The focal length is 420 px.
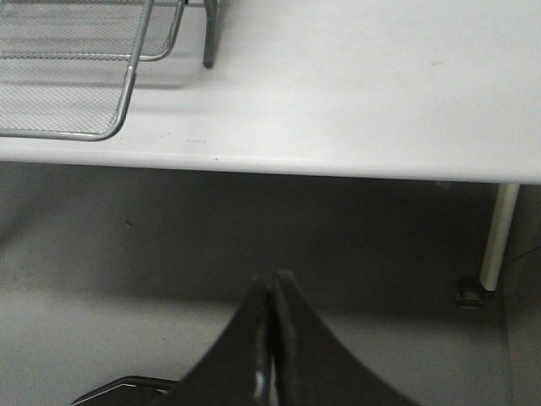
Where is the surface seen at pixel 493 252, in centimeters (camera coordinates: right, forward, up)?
(45.6, 84.9, -12.0)

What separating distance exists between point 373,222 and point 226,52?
30.23 inches

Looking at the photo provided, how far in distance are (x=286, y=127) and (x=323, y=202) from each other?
2.451 feet

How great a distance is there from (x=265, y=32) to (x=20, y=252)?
107.2 centimetres

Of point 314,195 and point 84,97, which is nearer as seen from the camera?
point 84,97

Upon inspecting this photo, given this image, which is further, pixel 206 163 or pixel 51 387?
pixel 51 387

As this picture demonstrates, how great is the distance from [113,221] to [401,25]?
987mm

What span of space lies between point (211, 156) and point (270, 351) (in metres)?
0.35

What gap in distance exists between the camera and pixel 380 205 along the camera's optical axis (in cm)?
113.5

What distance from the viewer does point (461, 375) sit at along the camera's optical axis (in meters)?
0.96

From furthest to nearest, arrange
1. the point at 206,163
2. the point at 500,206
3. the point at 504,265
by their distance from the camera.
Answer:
1. the point at 504,265
2. the point at 500,206
3. the point at 206,163

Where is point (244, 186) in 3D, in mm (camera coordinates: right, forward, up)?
(-67, 1196, 19)

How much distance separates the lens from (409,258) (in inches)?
42.26

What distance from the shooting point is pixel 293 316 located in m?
0.09

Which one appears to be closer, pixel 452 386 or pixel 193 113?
pixel 193 113

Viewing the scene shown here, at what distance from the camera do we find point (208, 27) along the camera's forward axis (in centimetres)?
46.6

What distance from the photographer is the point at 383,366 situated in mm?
983

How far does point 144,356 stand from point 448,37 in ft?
3.21

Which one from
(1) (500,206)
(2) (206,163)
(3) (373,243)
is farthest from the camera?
(3) (373,243)

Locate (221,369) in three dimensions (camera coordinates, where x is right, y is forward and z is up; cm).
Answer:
(-0.8, 7.0, -2.9)

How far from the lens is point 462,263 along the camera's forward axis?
1.05 metres

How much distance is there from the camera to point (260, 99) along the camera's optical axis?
0.44m

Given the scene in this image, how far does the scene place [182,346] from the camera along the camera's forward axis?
1057 millimetres
